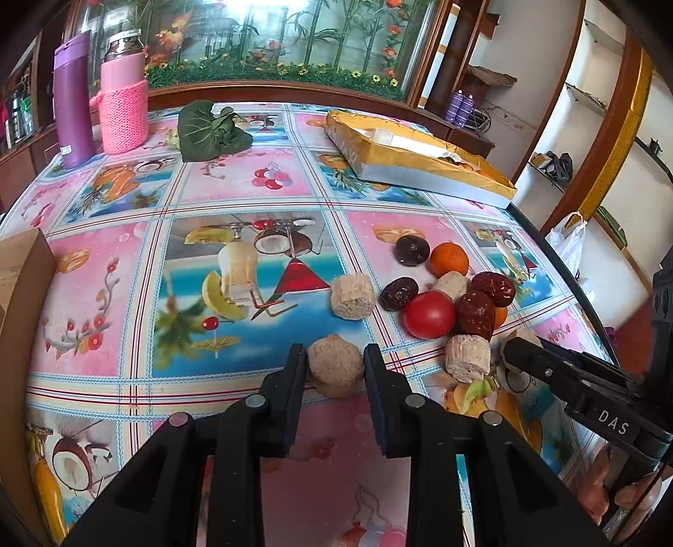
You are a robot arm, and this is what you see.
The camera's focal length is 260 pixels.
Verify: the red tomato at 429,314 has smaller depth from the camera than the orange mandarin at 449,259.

Yes.

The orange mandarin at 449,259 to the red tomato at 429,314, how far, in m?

0.061m.

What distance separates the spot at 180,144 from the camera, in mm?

227mm.

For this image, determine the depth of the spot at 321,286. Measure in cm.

16.5cm.

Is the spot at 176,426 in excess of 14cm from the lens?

No.

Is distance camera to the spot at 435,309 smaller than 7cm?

No.

